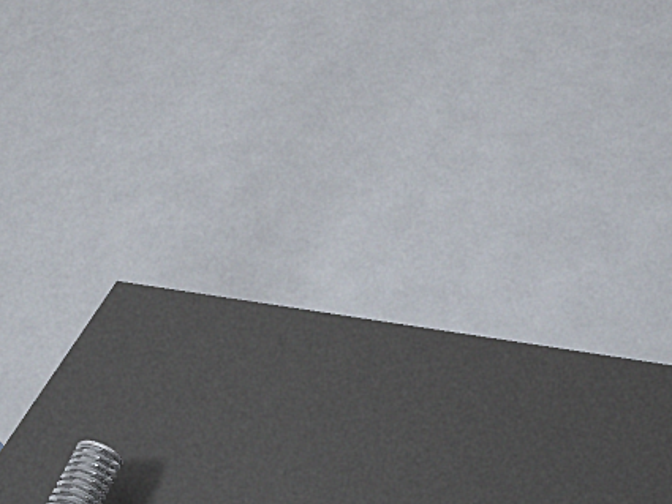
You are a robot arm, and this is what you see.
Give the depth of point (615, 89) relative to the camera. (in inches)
58 in

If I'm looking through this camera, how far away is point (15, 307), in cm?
140 cm

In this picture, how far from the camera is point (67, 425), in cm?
37 cm

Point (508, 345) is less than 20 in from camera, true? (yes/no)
Yes

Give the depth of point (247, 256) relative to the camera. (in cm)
137 cm

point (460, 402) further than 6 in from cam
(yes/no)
Yes

